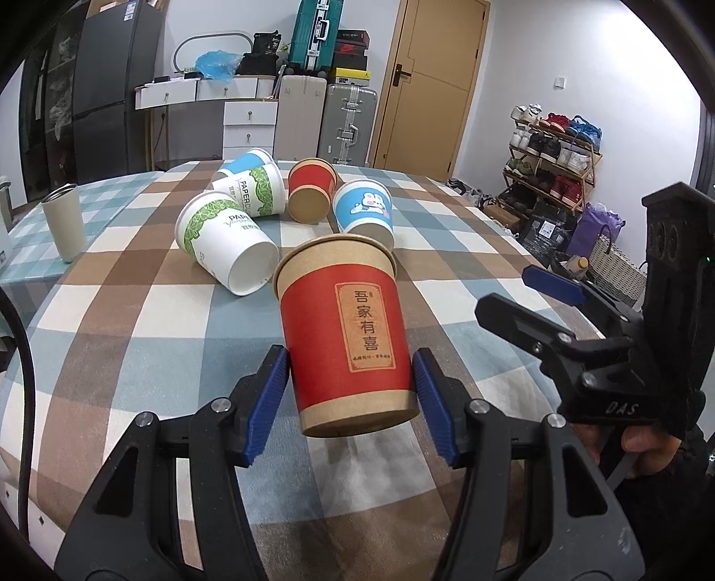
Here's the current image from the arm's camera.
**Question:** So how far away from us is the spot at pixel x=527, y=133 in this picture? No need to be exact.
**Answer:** 6 ft.

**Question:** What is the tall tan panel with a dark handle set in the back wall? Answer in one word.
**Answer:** Door

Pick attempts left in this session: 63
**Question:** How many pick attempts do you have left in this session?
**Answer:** 63 pick attempts

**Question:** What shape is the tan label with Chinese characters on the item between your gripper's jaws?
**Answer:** A tall rectangle

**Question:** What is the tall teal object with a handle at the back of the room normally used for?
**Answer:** It is used for carrying clothes and belongings when travelling.

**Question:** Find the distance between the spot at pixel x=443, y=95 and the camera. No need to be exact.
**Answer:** 8 ft.

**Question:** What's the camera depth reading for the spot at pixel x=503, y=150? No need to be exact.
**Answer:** 7 ft.

